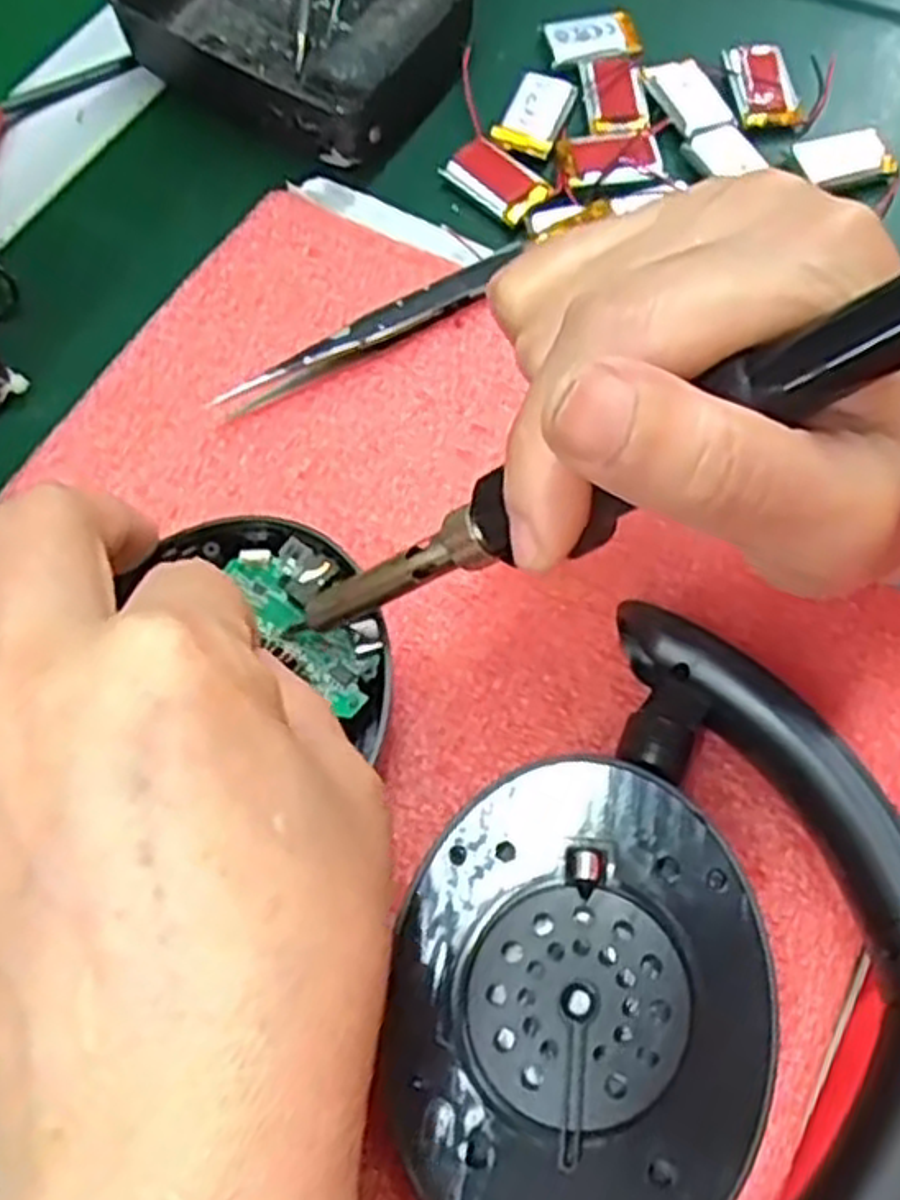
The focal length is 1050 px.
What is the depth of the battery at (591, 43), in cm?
35.2
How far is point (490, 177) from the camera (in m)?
0.321
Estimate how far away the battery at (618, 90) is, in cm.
33.9
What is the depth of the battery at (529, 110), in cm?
33.3
